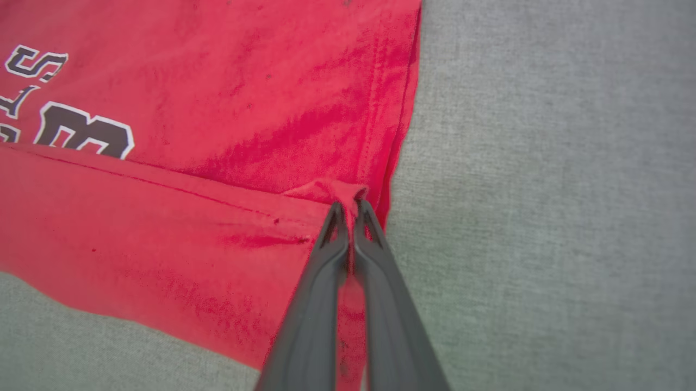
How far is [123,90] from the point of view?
15.4 centimetres

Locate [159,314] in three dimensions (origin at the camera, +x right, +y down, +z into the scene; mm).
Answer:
(-96, 63, 133)

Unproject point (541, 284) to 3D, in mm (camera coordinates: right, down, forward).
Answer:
(85, 40, 113)

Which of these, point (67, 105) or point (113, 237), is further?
point (67, 105)

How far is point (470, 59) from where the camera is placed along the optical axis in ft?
0.445

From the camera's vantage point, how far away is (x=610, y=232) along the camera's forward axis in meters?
0.113

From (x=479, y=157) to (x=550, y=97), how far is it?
0.158 ft

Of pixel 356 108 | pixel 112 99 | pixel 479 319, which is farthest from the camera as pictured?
pixel 112 99

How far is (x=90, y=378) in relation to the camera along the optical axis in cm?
13.6

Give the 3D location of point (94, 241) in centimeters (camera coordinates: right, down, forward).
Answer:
(-13.7, 2.7, 13.9)

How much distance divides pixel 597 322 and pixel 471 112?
108mm

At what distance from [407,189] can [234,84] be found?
0.110 metres

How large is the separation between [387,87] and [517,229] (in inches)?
3.59

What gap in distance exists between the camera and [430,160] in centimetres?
12.7

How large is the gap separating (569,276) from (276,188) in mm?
140

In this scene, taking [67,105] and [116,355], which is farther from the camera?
[67,105]

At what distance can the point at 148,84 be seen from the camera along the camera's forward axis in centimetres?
15.2

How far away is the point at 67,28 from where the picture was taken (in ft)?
0.561

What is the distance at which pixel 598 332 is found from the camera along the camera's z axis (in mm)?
107

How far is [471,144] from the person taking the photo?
126 mm

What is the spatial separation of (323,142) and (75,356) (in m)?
0.184

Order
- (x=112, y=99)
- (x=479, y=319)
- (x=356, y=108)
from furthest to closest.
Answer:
(x=112, y=99), (x=356, y=108), (x=479, y=319)

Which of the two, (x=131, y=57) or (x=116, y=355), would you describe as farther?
(x=131, y=57)
